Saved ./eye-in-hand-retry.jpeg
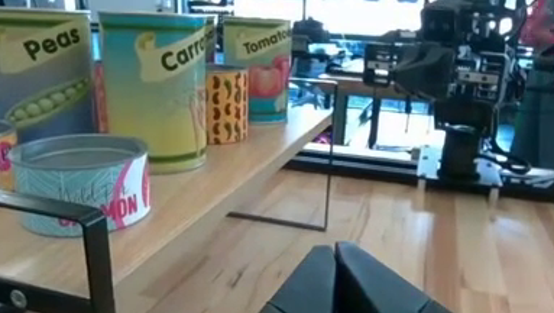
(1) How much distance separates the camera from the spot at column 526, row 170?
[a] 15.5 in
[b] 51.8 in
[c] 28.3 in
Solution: [c]
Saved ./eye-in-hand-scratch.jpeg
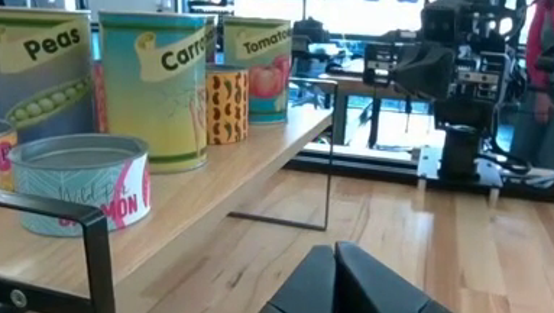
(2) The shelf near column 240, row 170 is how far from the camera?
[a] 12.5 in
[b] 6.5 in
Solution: [a]
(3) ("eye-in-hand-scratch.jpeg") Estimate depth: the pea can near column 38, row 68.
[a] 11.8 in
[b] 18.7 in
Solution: [a]
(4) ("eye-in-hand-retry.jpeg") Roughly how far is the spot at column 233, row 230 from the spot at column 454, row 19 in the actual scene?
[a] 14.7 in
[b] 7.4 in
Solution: [a]
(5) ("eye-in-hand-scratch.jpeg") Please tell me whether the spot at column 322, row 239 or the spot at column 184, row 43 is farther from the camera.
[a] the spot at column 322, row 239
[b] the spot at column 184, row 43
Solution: [a]
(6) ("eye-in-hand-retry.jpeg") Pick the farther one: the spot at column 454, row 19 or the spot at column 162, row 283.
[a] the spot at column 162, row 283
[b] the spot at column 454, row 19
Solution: [b]
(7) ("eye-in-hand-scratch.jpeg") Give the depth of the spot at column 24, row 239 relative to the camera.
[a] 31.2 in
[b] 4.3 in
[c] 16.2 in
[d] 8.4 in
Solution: [d]
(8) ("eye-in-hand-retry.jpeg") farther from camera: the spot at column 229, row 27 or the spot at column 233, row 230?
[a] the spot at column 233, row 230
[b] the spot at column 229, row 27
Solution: [a]
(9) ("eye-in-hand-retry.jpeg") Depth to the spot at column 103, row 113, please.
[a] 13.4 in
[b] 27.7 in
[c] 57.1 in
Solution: [a]
